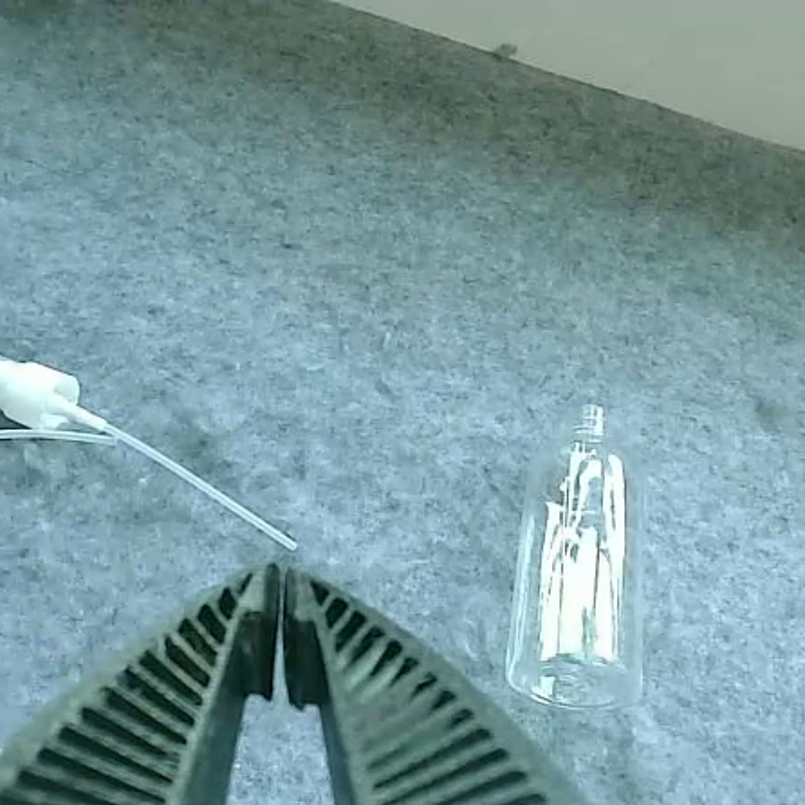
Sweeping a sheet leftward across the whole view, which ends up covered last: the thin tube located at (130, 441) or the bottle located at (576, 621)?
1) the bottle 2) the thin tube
2)
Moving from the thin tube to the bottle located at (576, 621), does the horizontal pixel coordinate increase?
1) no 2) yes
2)
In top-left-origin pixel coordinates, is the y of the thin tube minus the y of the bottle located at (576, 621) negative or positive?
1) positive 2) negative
2)
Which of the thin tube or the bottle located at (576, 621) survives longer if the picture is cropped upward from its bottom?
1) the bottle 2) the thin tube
2)
